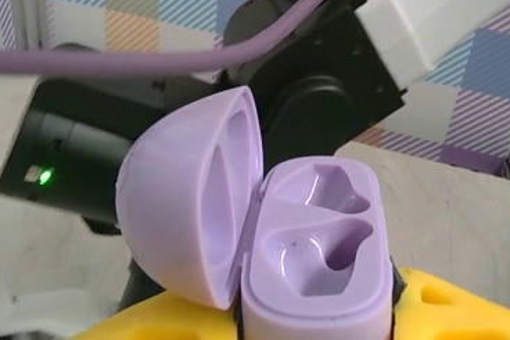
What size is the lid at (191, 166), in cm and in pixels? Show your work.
Real size ≈ 2.7 cm
Edge pixels: (165, 287), (207, 97)
Apparent size = √((207 - 165)² + (287 - 97)²) = 195 px
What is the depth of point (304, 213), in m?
0.08
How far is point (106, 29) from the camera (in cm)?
82.5
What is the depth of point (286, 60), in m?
0.22
